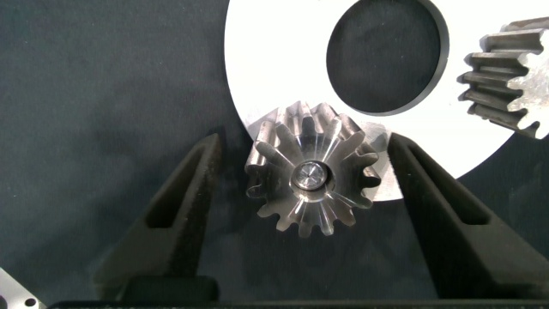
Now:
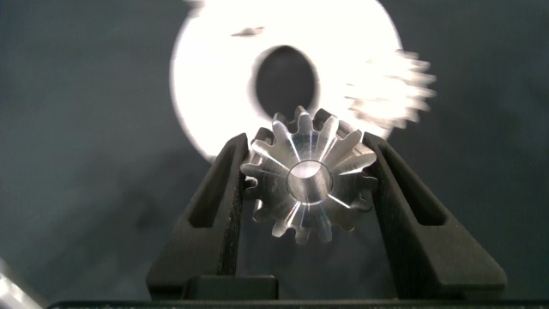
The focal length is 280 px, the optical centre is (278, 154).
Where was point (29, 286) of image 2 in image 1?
[14, 275]
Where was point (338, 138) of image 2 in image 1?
moved
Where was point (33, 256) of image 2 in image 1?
[18, 242]
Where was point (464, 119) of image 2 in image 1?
out of view
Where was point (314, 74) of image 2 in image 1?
[440, 35]
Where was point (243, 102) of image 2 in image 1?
[324, 68]
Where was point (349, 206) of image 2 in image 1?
moved
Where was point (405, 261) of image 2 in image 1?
on the gripper
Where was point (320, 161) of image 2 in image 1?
moved
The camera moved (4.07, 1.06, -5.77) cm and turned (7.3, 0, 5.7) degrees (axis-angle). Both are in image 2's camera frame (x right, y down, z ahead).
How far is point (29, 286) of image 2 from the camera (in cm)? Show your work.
Same point in image 1: (14, 275)
Lens distortion: small
Corrected for the turn = (14, 275) rotated by (-7.3, 0, -5.7) degrees = (11, 348)
Shift in y = 348 − 286 = 62 px
Pixels from centre = 348 − 154 = 194 px
Depth = (focal length × move down − pixels from centre × move ahead) ÷ shift = (280 × 1.06 − 194 × (-5.77)) ÷ 62 = (296.8 − (-1119.38)) ÷ 62 = 1416.18 ÷ 62 = 22.8 cm
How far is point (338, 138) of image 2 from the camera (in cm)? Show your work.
Same point in image 1: it moved, so can't triangulate
Depth by eye ≈ 9.8 cm
